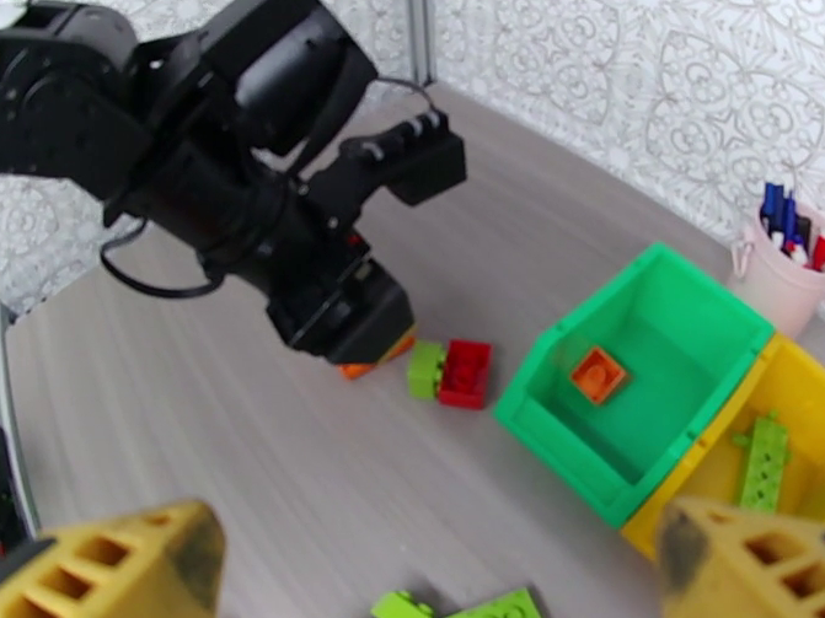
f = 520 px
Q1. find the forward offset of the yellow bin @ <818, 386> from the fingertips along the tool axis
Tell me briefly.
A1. 166 mm forward.

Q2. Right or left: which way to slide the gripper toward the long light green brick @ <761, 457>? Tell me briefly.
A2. Right, no doubt.

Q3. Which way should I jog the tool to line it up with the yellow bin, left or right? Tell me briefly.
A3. Hmm, right.

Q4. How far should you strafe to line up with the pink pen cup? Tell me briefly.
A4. 250 mm right, more or less.

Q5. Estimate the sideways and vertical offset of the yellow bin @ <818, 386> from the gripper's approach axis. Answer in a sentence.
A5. To line the gripper up with the yellow bin @ <818, 386> in its own frame, it should move 272 mm right and 116 mm down.

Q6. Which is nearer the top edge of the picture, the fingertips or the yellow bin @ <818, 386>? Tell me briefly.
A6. The yellow bin @ <818, 386> is nearer the top of the picture than the fingertips.

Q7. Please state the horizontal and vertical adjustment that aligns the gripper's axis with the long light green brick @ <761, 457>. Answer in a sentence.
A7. Go 232 mm right and 170 mm down.

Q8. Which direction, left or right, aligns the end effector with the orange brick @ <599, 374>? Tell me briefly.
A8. Right, that's it.

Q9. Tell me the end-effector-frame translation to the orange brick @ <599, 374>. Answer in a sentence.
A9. Shift 115 mm right, 147 mm down and 241 mm forward.

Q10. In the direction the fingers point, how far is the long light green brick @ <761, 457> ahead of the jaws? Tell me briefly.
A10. Still 155 mm.

